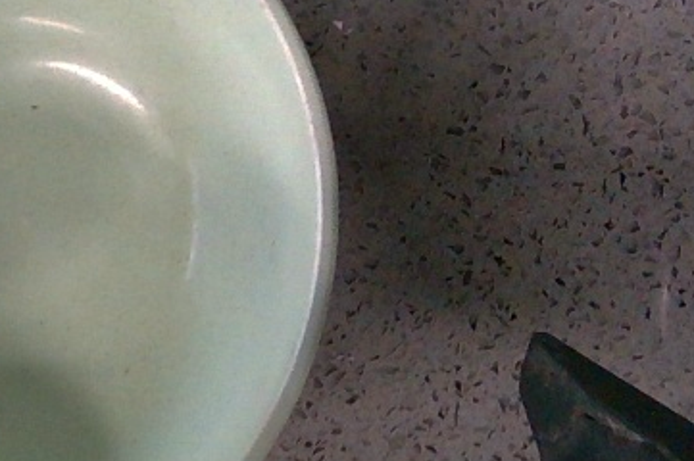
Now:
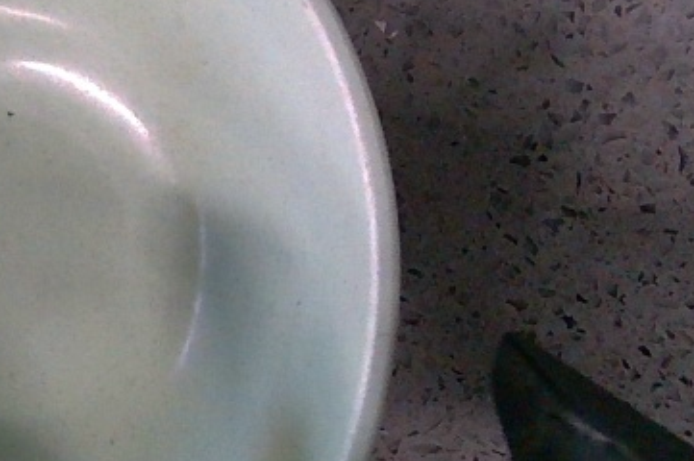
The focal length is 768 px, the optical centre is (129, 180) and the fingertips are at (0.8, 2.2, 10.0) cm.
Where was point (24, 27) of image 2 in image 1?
[45, 34]
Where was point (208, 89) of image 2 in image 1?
[197, 81]
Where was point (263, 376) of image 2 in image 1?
[243, 316]
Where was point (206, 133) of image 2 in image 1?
[196, 117]
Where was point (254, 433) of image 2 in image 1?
[237, 361]
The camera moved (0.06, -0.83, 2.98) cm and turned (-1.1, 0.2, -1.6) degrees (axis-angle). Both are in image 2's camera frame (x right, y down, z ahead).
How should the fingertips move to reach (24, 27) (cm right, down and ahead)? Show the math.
Same point in image 1: (45, 34)
Lens distortion: small
Corrected for the turn = (45, 34) rotated by (1.1, -0.2, 1.6) degrees = (46, 16)
Disparity in x = 46 - 24 = 22 px
Pixels from centre = 46 - 129 = -83 px
Depth = (focal length * move right - pixels from centre * move ahead) / disparity = (768 * 0.06 - (-83) * 2.98) / 22 = (46.08 - (-247.34)) / 22 = 293.42 / 22 = 13.3 cm
Right of the camera = (x - centre x) * depth / focal length = (24 - 129) * 13.3 / 768 = -1.8 cm
Down from the camera = (y - centre y) * depth / focal length = (27 - 180) * 13.3 / 768 = -2.6 cm
Offset = (right, down, depth) - fingertips = (-1.8, -2.6, 13.3) - (0.8, 2.2, 10.0) = (-2.6, -4.8, 3.3) cm
Is that point where the fingertips would close? no
